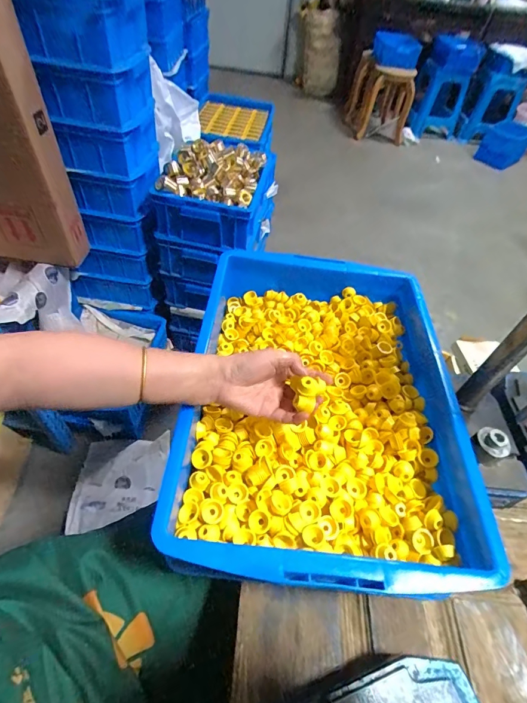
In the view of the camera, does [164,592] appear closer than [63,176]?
Yes

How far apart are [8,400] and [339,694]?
1.334 ft

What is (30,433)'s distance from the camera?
99.6 cm

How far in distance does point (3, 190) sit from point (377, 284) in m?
0.78

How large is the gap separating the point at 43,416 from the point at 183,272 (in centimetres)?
53.2

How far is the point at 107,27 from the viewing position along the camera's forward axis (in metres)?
0.67

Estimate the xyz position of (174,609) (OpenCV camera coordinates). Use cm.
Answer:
(-10.8, 31.1, 44.2)

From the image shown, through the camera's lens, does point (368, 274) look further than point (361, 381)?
Yes

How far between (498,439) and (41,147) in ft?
2.97

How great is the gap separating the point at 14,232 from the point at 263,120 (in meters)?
1.26

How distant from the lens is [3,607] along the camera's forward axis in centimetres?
36.2

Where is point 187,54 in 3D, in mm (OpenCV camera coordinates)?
(-296, -1154, 1424)

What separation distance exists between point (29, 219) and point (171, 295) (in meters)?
0.40

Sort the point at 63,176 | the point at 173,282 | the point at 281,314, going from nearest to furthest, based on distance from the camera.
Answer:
the point at 281,314 < the point at 63,176 < the point at 173,282

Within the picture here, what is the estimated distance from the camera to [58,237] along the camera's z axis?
33.42 inches

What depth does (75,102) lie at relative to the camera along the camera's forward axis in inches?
26.81

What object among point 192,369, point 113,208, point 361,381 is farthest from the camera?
point 113,208

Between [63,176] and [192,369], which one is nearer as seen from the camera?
[192,369]

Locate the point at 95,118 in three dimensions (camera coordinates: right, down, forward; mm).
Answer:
(-329, -458, 720)

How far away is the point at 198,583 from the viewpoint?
0.47 metres

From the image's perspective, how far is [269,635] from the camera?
400mm

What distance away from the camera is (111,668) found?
36.6 cm

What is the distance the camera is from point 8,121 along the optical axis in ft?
1.98
